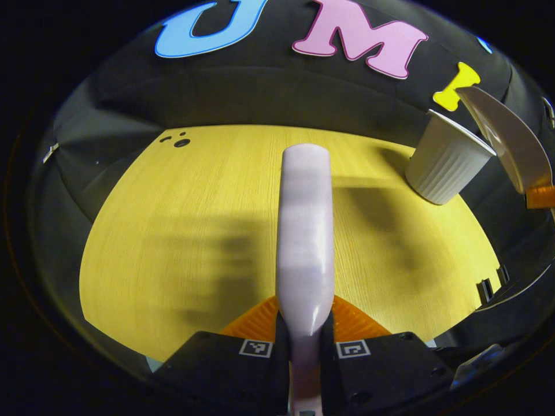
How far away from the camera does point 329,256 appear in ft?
0.341

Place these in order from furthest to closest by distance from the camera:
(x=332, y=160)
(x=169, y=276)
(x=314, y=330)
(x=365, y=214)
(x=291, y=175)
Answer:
1. (x=332, y=160)
2. (x=365, y=214)
3. (x=169, y=276)
4. (x=291, y=175)
5. (x=314, y=330)

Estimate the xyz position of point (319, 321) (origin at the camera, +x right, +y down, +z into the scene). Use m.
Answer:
(0.022, 0.076, 0.088)

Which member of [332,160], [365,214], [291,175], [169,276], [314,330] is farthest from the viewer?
[332,160]

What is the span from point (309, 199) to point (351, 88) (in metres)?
0.565

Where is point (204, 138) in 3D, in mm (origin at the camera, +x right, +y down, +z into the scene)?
(-237, -246, 515)

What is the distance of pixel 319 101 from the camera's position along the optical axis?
48.8 cm

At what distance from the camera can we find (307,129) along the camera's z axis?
0.585m

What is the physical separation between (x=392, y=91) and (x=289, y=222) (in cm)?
65.3

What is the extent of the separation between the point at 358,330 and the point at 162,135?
0.781m

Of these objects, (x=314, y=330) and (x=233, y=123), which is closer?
(x=314, y=330)

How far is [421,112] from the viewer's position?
44.0 cm

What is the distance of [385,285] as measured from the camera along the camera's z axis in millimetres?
232

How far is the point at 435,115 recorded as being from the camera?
257 mm

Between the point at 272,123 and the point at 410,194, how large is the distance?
503 millimetres

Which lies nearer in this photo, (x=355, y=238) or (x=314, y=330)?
(x=314, y=330)

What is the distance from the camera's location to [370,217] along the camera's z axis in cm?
32.9

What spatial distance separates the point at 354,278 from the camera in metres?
0.244

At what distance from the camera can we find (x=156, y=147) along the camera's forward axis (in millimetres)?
491

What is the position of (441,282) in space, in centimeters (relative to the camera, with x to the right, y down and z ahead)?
(30.8, 16.5, 22.1)

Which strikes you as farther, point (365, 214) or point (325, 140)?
point (325, 140)

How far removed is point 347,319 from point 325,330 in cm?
1.8

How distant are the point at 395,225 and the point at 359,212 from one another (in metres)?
0.085
